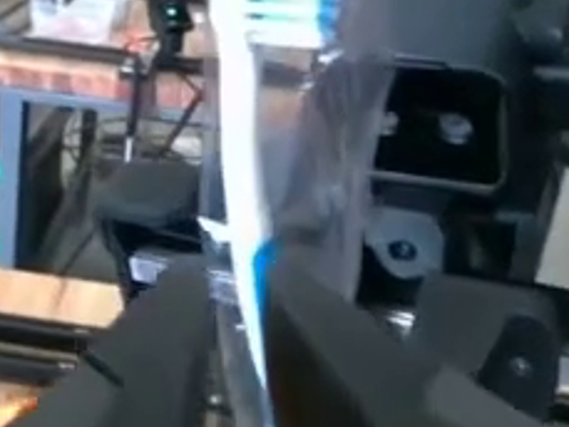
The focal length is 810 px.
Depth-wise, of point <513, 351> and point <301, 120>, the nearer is point <301, 120>.
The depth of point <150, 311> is 8.7 centimetres.
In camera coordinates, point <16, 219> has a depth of 175.7 centimetres.
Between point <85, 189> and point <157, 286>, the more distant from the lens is point <85, 189>.
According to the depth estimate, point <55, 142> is 225.7 centimetres from the camera.
